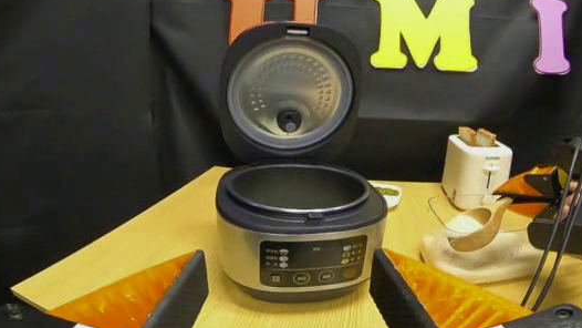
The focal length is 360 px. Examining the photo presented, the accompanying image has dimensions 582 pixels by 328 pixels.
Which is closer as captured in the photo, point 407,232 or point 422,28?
point 407,232

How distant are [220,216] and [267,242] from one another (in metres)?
0.07

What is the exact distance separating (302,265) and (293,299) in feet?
0.24

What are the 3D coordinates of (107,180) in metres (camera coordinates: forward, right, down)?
(0.944, -0.535, 0.074)

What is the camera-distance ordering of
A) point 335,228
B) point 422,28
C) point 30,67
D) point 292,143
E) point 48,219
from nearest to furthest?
point 335,228 < point 292,143 < point 30,67 < point 48,219 < point 422,28

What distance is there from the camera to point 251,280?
405mm

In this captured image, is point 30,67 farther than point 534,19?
No

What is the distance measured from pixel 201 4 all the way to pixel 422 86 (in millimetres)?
718

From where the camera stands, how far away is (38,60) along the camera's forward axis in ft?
2.20

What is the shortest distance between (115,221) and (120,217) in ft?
0.07

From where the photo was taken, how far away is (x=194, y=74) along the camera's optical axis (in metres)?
1.00

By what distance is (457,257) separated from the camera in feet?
1.54

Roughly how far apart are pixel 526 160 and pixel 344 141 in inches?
27.74

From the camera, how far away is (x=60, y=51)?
2.357 ft

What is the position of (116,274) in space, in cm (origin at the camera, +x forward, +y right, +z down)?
(45.2, -25.1, 19.4)

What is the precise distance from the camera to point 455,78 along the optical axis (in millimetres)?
927

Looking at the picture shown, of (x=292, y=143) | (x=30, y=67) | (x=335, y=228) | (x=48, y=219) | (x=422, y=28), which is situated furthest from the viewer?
(x=422, y=28)

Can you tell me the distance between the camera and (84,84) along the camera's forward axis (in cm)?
81.4

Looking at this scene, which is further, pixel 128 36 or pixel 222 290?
pixel 128 36

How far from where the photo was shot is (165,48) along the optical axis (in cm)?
99.6

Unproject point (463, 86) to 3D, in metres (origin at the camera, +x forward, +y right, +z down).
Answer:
(0.929, 0.508, -0.240)

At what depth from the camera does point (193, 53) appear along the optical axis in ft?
3.23

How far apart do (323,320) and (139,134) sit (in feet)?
2.83
